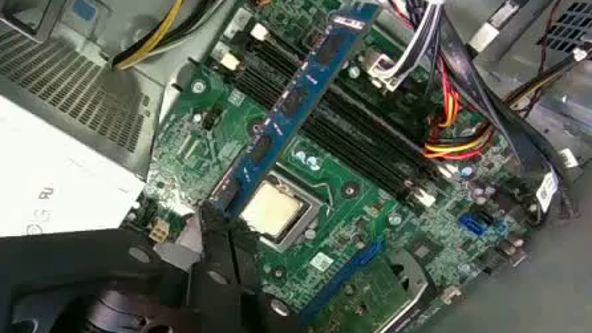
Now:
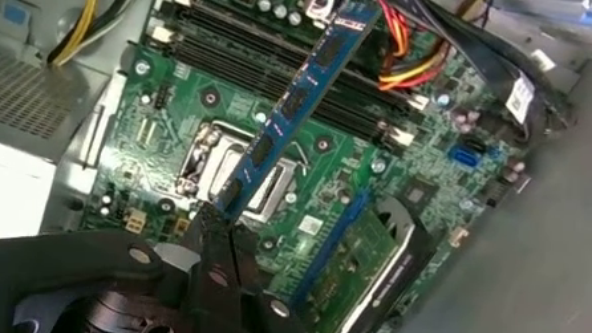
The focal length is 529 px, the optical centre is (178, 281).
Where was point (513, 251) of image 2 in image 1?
[501, 318]
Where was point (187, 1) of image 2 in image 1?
[262, 37]
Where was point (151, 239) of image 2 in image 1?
hidden
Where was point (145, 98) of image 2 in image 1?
[197, 117]
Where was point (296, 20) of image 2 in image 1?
[355, 74]
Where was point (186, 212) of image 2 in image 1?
hidden
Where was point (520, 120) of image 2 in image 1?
[544, 208]
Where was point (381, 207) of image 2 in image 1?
[393, 258]
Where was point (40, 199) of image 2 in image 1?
[121, 211]
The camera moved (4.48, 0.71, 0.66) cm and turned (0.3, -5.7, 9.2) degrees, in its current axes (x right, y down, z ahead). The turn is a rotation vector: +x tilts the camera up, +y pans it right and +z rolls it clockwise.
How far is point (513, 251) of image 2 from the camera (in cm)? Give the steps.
Same point in image 1: (501, 318)
Lens distortion: small
With the camera's turn undone = (501, 318) rotated by (-0.3, 5.7, -9.2) degrees = (580, 263)
Parallax in x = 580 - 513 = 67 px
Pixels from centre = 580 - 178 = 402 px
Depth = (focal length * move right - pixels from centre * move ahead) / parallax = (529 * 4.48 - 402 * 0.66) / 67 = (2369.92 - 265.32) / 67 = 2104.6 / 67 = 31.4 cm
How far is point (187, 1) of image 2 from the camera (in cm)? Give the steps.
Same point in image 1: (262, 37)
Lens distortion: small
With the camera's turn undone = (262, 37) rotated by (-0.3, 5.7, -9.2) degrees = (276, 21)
Parallax in x = 276 - 187 = 89 px
Pixels from centre = 276 - 178 = 98 px
Depth = (focal length * move right - pixels from centre * move ahead) / parallax = (529 * 4.48 - 98 * 0.66) / 89 = (2369.92 - 64.68) / 89 = 2305.24 / 89 = 25.9 cm
